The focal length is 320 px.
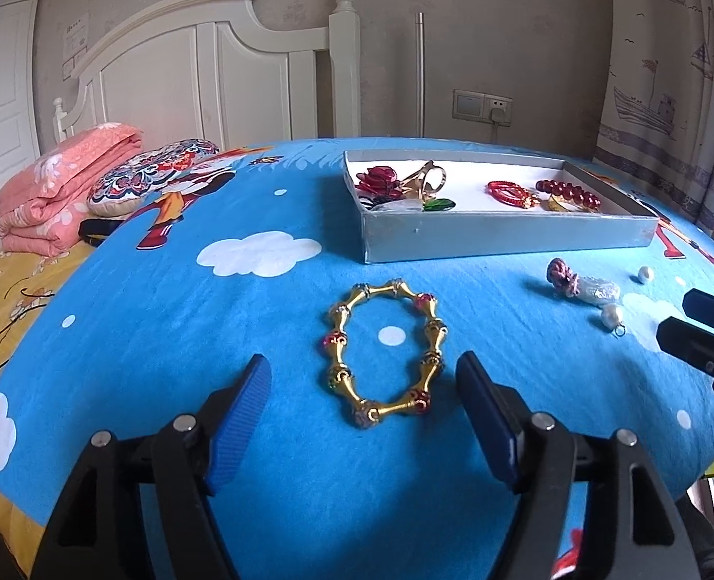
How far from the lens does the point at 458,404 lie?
0.372 feet

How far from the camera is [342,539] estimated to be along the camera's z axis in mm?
74

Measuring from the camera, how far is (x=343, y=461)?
97 millimetres

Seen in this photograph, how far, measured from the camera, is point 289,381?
0.411 ft

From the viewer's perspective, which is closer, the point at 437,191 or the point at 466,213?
the point at 466,213

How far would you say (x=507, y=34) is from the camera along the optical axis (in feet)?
1.920

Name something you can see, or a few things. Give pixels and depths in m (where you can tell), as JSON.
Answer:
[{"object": "patterned pillow", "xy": [155, 173], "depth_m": 0.538}, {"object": "gold bracelet", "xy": [386, 348]}]

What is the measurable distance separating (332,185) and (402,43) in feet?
2.239

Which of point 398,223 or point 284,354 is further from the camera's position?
point 398,223

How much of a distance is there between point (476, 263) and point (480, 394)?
121 mm

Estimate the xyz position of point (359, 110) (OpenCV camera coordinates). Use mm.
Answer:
(5, -495, 777)

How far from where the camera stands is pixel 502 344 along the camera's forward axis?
13.6 cm

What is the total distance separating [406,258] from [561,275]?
0.308 ft

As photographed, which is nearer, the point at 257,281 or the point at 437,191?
the point at 257,281

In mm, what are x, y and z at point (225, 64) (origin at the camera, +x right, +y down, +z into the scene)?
(-406, -677, 720)

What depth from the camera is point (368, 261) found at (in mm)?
190

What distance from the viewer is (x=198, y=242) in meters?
0.226

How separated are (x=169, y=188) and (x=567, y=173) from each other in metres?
0.512
